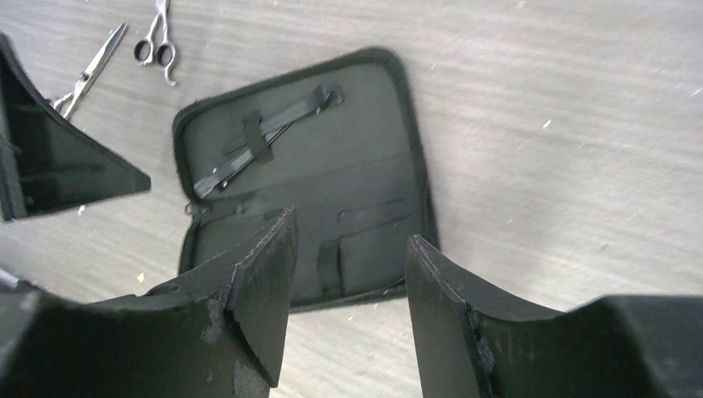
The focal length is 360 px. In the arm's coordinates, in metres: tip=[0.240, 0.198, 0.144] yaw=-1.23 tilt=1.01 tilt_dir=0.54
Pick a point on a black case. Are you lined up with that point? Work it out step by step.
Black case: pixel (340, 169)
Going straight down, the gripper lands at: (403, 239)
Error right in the image ≈ -0.048 m
Error up in the image ≈ 0.054 m
Image right, in the arm's axes = (cos(yaw), sin(yaw)) = (cos(-1.23), sin(-1.23)) = (0.334, -0.942)
Image up, in the arm's axes = (-sin(yaw), cos(yaw)) = (0.942, 0.334)
Move = error right * image right + error up * image up = -0.048 * (0.334, -0.942) + 0.054 * (0.942, 0.334) = (0.035, 0.063) m
Goal = tip + move = (0.240, 0.198) + (0.035, 0.063) = (0.275, 0.261) m
Distance to move = sqrt(0.035^2 + 0.063^2) = 0.072 m
Lined up (within 0.02 m)? 0.072 >= 0.02, so no
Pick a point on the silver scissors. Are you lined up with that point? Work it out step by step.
Silver scissors: pixel (157, 54)
Going straight down, the gripper lands at: (403, 239)
Error right in the image ≈ -0.241 m
Error up in the image ≈ 0.182 m
Image right, in the arm's axes = (cos(yaw), sin(yaw)) = (cos(-1.23), sin(-1.23)) = (0.334, -0.942)
Image up, in the arm's axes = (-sin(yaw), cos(yaw)) = (0.942, 0.334)
Move = error right * image right + error up * image up = -0.241 * (0.334, -0.942) + 0.182 * (0.942, 0.334) = (0.091, 0.288) m
Goal = tip + move = (0.240, 0.198) + (0.091, 0.288) = (0.331, 0.486) m
Distance to move = sqrt(0.091^2 + 0.288^2) = 0.302 m
Lined up (within 0.02 m)? 0.302 >= 0.02, so no
